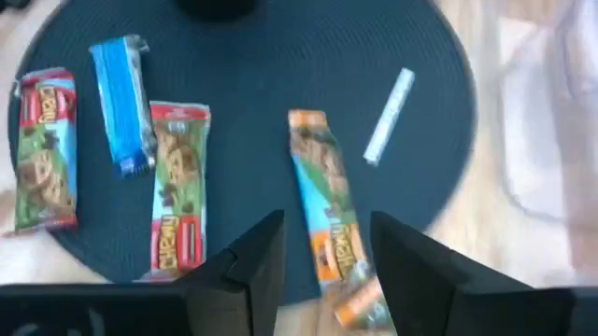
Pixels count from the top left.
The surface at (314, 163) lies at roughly 21.3 centimeters from the camera.
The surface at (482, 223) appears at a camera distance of 21.9 centimeters.
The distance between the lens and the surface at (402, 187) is 22.5 centimeters.
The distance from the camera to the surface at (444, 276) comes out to 6.2 centimeters.
